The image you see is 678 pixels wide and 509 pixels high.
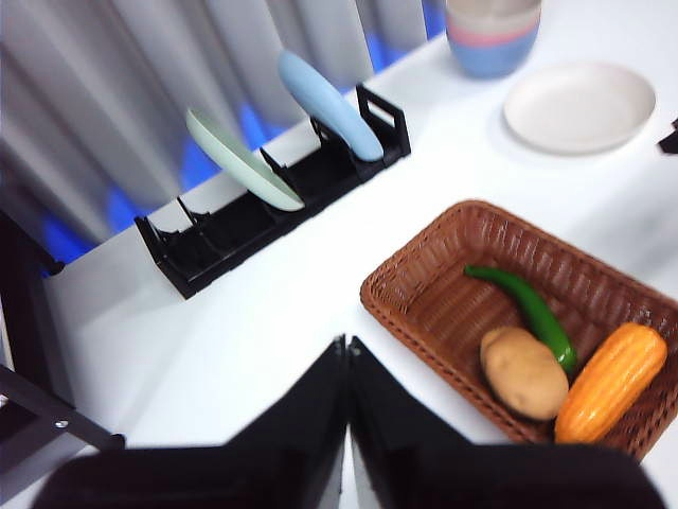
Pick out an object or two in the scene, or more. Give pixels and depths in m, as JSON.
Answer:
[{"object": "black dish rack", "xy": [235, 229], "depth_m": 0.711}, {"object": "corn", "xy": [611, 381], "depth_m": 0.396}, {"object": "cucumber", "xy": [531, 309], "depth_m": 0.504}, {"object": "light blue plate", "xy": [327, 103], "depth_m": 0.606}, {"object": "pale green plate", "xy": [245, 162], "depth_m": 0.587}, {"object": "potato", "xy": [523, 372], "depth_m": 0.430}]

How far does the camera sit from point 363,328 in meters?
0.58

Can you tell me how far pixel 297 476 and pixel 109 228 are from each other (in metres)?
0.83

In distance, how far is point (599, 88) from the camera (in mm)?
737

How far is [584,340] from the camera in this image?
0.48 metres

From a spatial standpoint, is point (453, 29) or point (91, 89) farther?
point (453, 29)

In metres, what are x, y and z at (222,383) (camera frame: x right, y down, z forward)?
(-0.148, 0.153, 0.576)

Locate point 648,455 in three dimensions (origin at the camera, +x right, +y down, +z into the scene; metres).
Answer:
(0.261, 0.173, 0.417)

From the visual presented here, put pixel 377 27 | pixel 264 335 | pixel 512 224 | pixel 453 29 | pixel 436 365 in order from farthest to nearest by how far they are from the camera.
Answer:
pixel 377 27
pixel 453 29
pixel 264 335
pixel 512 224
pixel 436 365

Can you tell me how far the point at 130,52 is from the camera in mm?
667

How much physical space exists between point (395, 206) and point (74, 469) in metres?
0.65

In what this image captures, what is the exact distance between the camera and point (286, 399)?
0.09m

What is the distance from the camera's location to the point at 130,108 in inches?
27.84

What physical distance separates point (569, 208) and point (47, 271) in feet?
2.56

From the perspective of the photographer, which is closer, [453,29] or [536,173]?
[536,173]

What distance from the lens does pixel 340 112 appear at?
0.61 meters

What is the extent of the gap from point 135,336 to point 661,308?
614 mm

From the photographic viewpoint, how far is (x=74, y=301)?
72.9 cm
